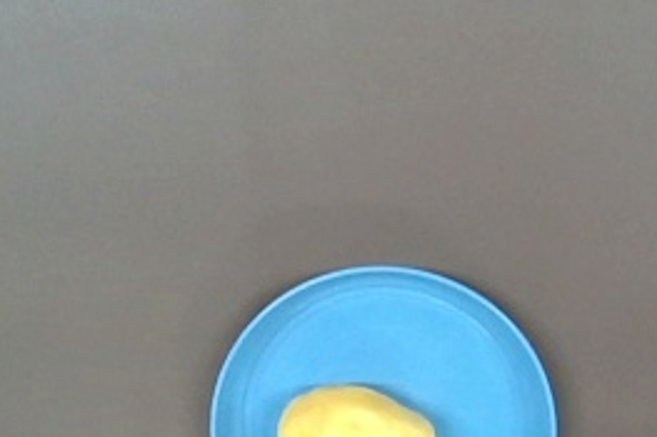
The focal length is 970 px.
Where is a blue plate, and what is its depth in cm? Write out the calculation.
Location: (398, 330)
Opposite edges: (211, 429), (555, 429)
Span in pixels = 555 - 211 = 344 px
True span ≈ 19.8 cm
Depth = focal length · true span / span in pixels = 970 · 19.8 / 344 = 55.8 cm
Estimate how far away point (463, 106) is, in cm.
53.1
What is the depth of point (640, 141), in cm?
53.3
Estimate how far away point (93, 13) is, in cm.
52.5
